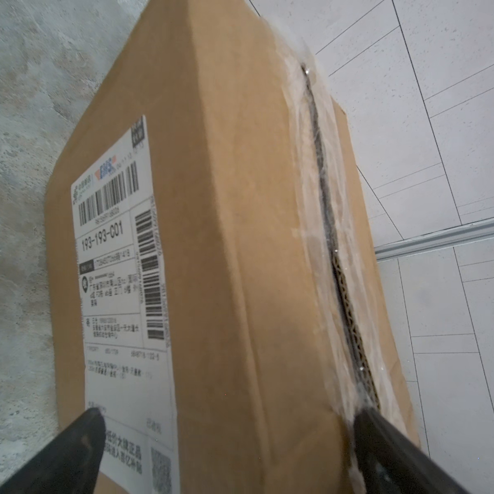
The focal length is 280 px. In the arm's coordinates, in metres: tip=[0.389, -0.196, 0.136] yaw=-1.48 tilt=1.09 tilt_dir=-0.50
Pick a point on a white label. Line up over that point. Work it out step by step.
White label: pixel (120, 264)
Spot straight below the gripper: (225, 423)
Gap right in the picture ≈ -0.029 m
Gap up in the picture ≈ 0.054 m
Picture right, in the arm's axes = (cos(yaw), sin(yaw)) = (cos(-1.48), sin(-1.48)) = (0.091, -0.996)
Picture up, in the arm's axes = (-sin(yaw), cos(yaw)) = (0.996, 0.091)
Move = gap right × picture right + gap up × picture up = -0.029 × (0.091, -0.996) + 0.054 × (0.996, 0.091) = (0.051, 0.034) m
New position = tip + move = (0.389, -0.196) + (0.051, 0.034) = (0.440, -0.162) m
Distance to move = √(0.051² + 0.034²) = 0.061 m
Lined up already (within 0.02 m)? 0.061 ≥ 0.02, so no
